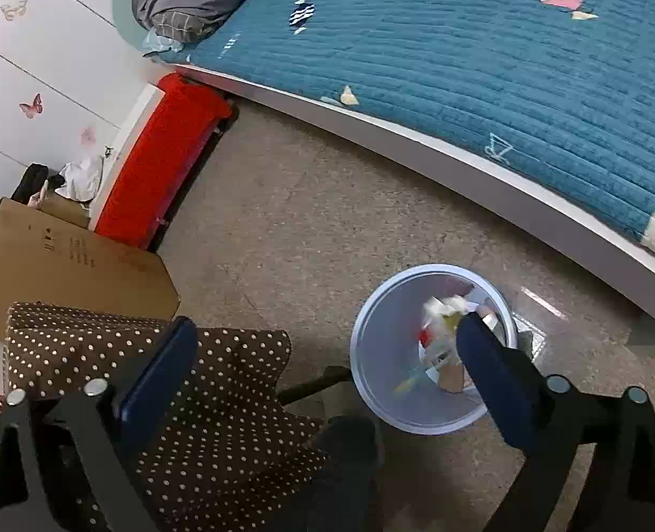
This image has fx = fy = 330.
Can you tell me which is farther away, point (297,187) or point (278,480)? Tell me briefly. Of point (297,187) and point (278,480), the more distant from the viewpoint is point (297,187).
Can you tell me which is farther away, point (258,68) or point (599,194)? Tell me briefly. Of point (258,68) and point (599,194), the more distant from the viewpoint is point (258,68).
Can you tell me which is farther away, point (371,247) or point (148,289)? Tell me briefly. Of point (371,247) and point (148,289), the more distant from the viewpoint is point (148,289).
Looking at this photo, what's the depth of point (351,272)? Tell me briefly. In this image, the depth of point (351,272) is roughly 0.857 meters.
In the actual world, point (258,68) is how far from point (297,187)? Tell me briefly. The direct distance between point (258,68) and point (297,187) works out to 0.485 meters.
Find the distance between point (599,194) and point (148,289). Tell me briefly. The actual distance between point (599,194) and point (148,289) is close to 1.353 meters.
